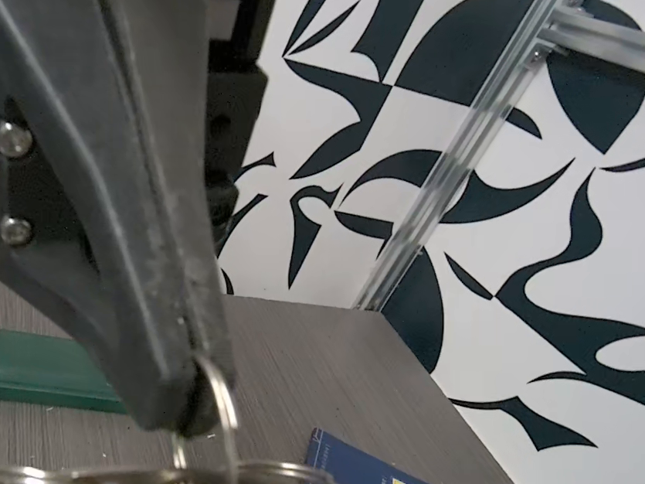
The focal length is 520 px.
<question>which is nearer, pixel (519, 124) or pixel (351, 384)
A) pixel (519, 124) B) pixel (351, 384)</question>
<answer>B)</answer>
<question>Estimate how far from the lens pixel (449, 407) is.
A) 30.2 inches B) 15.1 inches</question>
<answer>A)</answer>
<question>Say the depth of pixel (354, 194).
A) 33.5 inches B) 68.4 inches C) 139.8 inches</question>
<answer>A)</answer>
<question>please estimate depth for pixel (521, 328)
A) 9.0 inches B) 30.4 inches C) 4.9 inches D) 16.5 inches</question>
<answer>B)</answer>
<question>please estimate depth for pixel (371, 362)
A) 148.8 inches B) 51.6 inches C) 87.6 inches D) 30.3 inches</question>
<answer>D)</answer>
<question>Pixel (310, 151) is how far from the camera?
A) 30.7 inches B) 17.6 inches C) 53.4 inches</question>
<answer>A)</answer>
